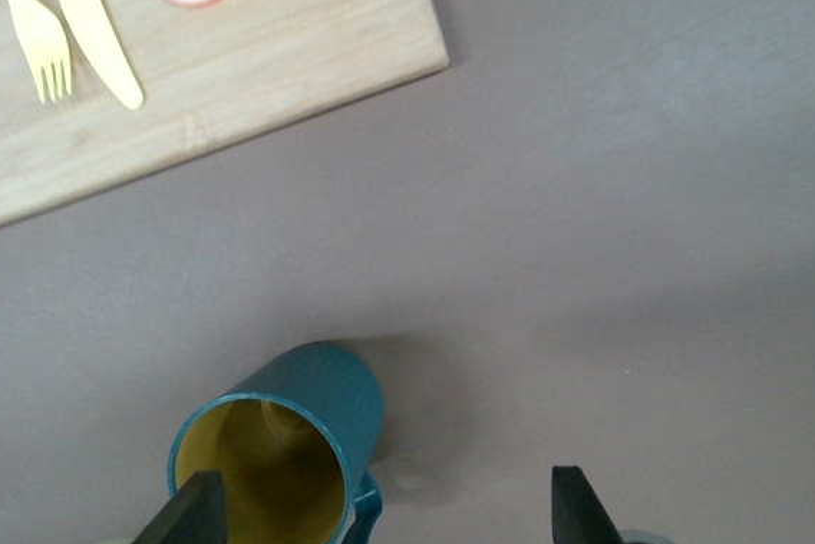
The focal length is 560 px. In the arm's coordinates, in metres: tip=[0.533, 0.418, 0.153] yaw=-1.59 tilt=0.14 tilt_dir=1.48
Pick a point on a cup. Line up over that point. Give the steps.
Cup: at (289, 438)
Spot straight below the gripper: (442, 351)
Gap right in the image ≈ -0.090 m
Gap up in the image ≈ -0.053 m
Image right, in the arm's axes = (cos(yaw), sin(yaw)) = (cos(-1.59), sin(-1.59)) = (-0.019, -1.000)
Image up, in the arm's axes = (-sin(yaw), cos(yaw)) = (1.000, -0.019)
Move = gap right · image right + gap up · image up = -0.090 · (-0.019, -1.000) + (-0.053) · (1.000, -0.019) = (-0.051, 0.091) m
Goal = tip + move = (0.533, 0.418) + (-0.051, 0.091) = (0.482, 0.509) m
Distance to move = √((-0.051)² + 0.091²) = 0.104 m
Already lined up (within 0.02 m)? 0.104 ≥ 0.02, so no
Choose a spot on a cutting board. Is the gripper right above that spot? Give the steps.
Cutting board: at (324, 25)
Spot straight below the gripper: (442, 351)
Gap right in the image ≈ -0.057 m
Gap up in the image ≈ 0.175 m
Image right, in the arm's axes = (cos(yaw), sin(yaw)) = (cos(-1.59), sin(-1.59)) = (-0.019, -1.000)
Image up, in the arm's axes = (-sin(yaw), cos(yaw)) = (1.000, -0.019)
Move = gap right · image right + gap up · image up = -0.057 · (-0.019, -1.000) + 0.175 · (1.000, -0.019) = (0.176, 0.054) m
Goal = tip + move = (0.533, 0.418) + (0.176, 0.054) = (0.709, 0.472) m
Distance to move = √(0.176² + 0.054²) = 0.184 m
Lined up (within 0.02 m)? 0.184 ≥ 0.02, so no
